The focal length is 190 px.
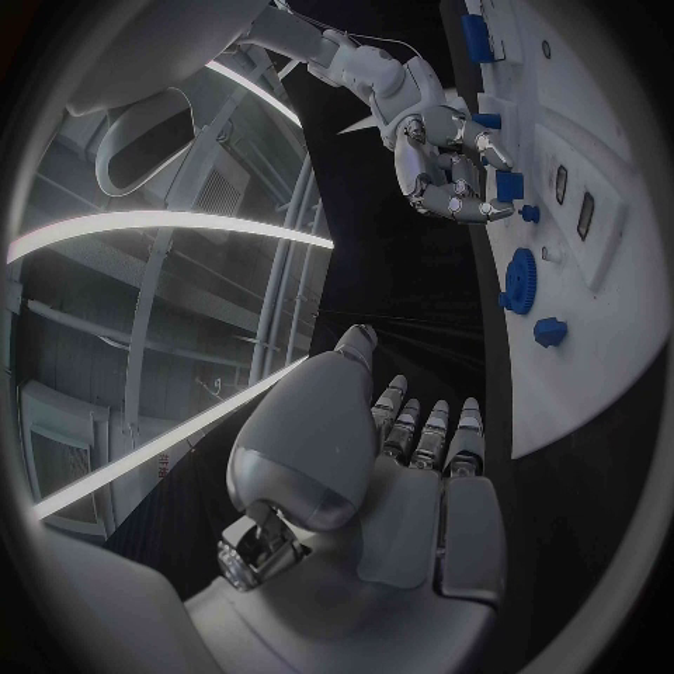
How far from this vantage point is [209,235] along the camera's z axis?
181.4cm

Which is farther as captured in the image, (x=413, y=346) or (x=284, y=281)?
(x=284, y=281)

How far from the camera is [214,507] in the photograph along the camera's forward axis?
0.589 m

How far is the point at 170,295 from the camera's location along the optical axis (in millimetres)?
1514

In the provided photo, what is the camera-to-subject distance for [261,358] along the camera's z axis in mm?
2069

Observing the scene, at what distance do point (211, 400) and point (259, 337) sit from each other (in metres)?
0.941

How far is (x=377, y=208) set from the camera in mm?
1383

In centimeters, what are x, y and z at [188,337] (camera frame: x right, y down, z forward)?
(-170.5, -1.0, 178.7)

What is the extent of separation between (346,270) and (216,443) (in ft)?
4.434

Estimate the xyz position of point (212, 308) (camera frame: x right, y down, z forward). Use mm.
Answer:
(-1390, -270, 1836)

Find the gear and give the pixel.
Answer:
(521, 277)

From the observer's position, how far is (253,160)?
2.133m

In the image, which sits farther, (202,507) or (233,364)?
(233,364)

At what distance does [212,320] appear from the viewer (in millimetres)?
1957

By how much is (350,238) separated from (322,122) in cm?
83.3

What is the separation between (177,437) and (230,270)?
5.201 ft

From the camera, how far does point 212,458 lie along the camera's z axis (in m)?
0.758

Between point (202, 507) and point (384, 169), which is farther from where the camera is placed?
point (384, 169)
